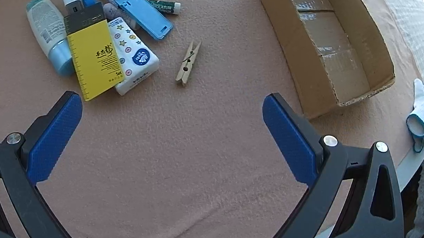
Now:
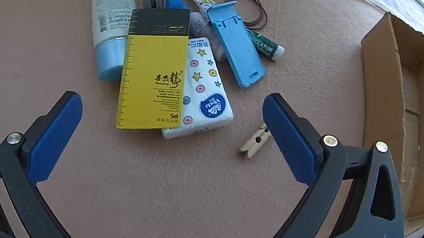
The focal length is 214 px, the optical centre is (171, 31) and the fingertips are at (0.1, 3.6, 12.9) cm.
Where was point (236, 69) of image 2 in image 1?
[149, 30]
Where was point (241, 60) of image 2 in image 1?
[150, 23]
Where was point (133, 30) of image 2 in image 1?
[69, 31]
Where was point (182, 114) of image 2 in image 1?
[123, 70]
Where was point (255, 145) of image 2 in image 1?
[185, 73]
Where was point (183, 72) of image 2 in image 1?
[112, 43]
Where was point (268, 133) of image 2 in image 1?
[191, 62]
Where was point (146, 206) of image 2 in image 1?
[134, 150]
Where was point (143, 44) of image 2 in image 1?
[79, 37]
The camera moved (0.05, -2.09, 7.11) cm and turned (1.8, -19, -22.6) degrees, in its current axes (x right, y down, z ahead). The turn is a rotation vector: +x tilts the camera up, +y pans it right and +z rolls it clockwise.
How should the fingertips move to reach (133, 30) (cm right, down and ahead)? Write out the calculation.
Match in image 1: (69, 31)
Lens distortion: too large to triangulate
Depth by eye ≈ 17.5 cm
Right of the camera = (x - centre x) * depth / focal length = (133 - 171) * 17.5 / 214 = -3.1 cm
Down from the camera = (y - centre y) * depth / focal length = (30 - 31) * 17.5 / 214 = -0.1 cm
From the fingertips = (right, down, depth) - fingertips = (-3.1, -0.1, 17.5) - (0.1, 3.6, 12.9) = (-3.2, -3.7, 4.6) cm
Between the fingers? no
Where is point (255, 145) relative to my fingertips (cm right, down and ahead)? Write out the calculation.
Match in image 1: (185, 73)
Lens distortion: too large to triangulate
Depth by eye ≈ 14.3 cm
Right of the camera ≈ 6.7 cm
Down from the camera ≈ 9.0 cm
From the fingertips = (right, down, depth) - fingertips = (6.7, 9.0, 14.3) - (0.1, 3.6, 12.9) = (6.6, 5.4, 1.4) cm
Between the fingers? no
